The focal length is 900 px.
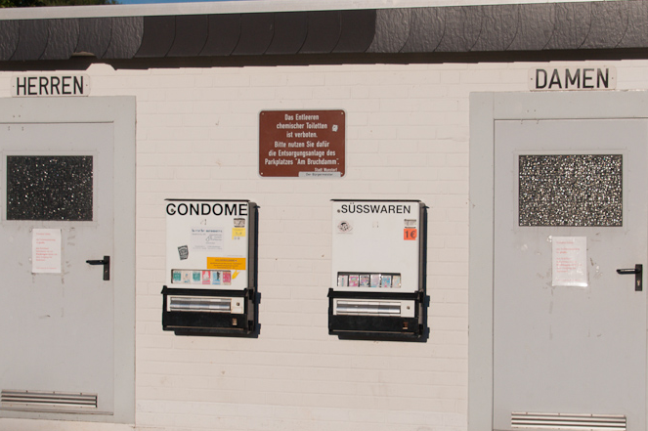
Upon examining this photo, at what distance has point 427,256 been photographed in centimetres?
664

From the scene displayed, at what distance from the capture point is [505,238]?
6537 mm

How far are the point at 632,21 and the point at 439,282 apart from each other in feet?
7.37

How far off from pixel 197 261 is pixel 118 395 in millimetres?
1276

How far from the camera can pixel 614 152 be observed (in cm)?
639

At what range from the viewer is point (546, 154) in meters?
6.48

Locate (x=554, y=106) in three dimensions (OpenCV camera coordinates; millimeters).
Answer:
(1639, -777, 6469)

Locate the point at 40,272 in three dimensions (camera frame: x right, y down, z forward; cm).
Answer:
(-226, 45, 706)

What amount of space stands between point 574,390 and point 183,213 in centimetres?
311

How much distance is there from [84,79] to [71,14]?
1.68 ft

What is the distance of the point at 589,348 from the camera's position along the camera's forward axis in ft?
21.0

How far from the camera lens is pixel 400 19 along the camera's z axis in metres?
6.52

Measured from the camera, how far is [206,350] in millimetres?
6883

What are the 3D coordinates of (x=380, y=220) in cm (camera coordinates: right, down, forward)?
(41, 4, 648)

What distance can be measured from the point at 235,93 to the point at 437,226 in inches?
72.4

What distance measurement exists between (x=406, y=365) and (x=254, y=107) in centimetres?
225

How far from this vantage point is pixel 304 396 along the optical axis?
6.74m

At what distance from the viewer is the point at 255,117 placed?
6.83 metres
